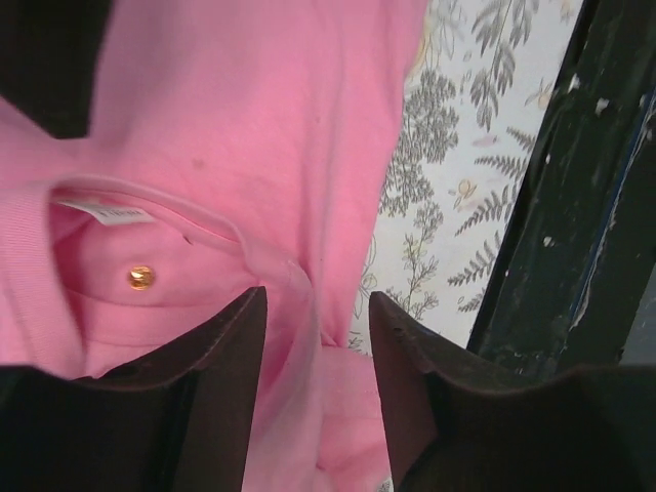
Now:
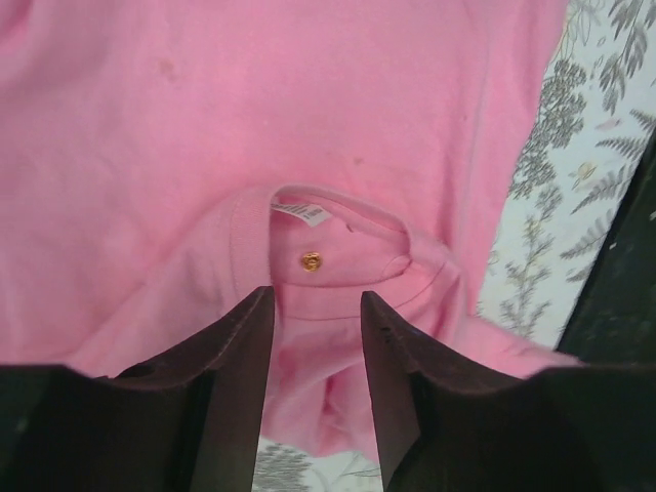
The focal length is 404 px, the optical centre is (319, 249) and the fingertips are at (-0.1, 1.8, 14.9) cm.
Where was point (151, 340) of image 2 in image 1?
out of view
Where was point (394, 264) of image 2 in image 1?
[239, 282]
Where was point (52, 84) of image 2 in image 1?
out of view
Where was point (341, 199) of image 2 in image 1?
[166, 201]
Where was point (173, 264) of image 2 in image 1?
out of view
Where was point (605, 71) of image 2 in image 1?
[475, 86]
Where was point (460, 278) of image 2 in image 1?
[308, 298]
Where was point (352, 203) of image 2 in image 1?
[178, 206]
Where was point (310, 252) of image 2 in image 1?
[140, 266]
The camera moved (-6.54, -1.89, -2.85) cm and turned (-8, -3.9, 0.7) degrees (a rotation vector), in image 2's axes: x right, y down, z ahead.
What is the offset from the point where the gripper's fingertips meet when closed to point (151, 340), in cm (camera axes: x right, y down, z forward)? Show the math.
In image 1: out of view, so can't triangulate
Estimated depth ~ 17.2 cm
Right of the camera = (x - centre x) * depth / focal length = (151 - 319) * 17.2 / 404 = -7.2 cm
Down from the camera = (y - centre y) * depth / focal length = (340 - 249) * 17.2 / 404 = 3.9 cm
Offset = (right, down, depth) - fingertips = (-7.2, 3.9, 17.2) - (-0.1, 1.8, 14.9) = (-7.1, 2.1, 2.3) cm
Would the fingertips close on that exact spot? no
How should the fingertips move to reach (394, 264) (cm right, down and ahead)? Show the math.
In image 1: (239, 282)
Lens distortion: small
Corrected for the turn = (239, 282) rotated by (8, 3.9, -0.7) degrees = (267, 226)
Disparity in x = 267 - 394 = -127 px
Pixels from centre = 267 - 319 = -52 px
Depth = (focal length * move right - pixels from centre * move ahead) / disparity = (404 * (-6.54) - (-52) * (-2.85)) / (-127) = (-2642.16 - 148.2) / (-127) = -2790.36 / (-127) = 22.0 cm
Right of the camera = (x - centre x) * depth / focal length = (394 - 319) * 22.0 / 404 = 4.1 cm
Down from the camera = (y - centre y) * depth / focal length = (264 - 249) * 22.0 / 404 = 0.8 cm
Offset = (right, down, depth) - fingertips = (4.1, 0.8, 22.0) - (-0.1, 1.8, 14.9) = (4.2, -1.0, 7.1) cm
Would the fingertips close on that exact spot? no
